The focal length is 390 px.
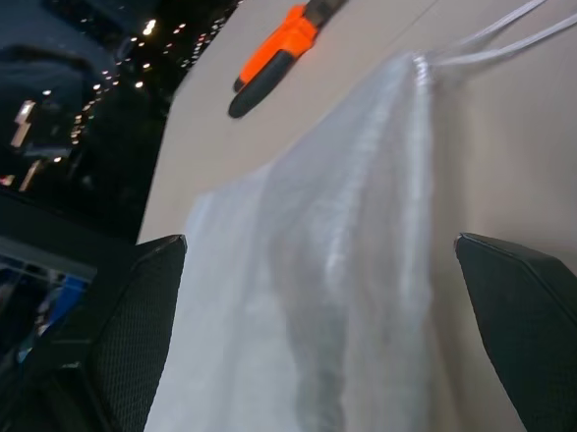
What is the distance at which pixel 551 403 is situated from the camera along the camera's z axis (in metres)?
0.06

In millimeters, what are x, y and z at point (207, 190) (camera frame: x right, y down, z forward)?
(-72, -22, 349)

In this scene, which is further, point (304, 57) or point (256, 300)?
point (304, 57)

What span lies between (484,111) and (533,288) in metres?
0.09

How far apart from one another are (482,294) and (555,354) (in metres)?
0.03

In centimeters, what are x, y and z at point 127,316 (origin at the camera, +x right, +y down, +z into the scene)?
(-2.8, 1.7, 6.6)

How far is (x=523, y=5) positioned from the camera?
14.7cm

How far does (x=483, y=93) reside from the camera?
0.471 ft

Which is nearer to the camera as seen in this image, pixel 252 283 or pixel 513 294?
pixel 513 294

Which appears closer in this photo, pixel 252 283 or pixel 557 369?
pixel 557 369

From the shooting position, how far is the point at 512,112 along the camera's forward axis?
13.1 centimetres

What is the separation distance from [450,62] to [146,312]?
15.4 centimetres

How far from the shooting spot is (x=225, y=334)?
21.2 centimetres

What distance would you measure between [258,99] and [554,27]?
0.24 m

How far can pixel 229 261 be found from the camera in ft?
0.82

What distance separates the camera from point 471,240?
94 millimetres

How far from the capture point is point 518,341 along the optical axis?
73 mm

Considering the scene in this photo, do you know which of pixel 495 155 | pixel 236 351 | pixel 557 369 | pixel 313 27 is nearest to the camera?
pixel 557 369

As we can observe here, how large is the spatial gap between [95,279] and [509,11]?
0.17 metres

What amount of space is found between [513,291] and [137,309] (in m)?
0.07

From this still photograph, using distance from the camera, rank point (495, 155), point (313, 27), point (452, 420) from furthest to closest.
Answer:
point (313, 27)
point (495, 155)
point (452, 420)

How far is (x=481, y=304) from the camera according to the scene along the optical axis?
3.46 inches

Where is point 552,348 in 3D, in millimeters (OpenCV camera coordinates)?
(44, 22, 64)
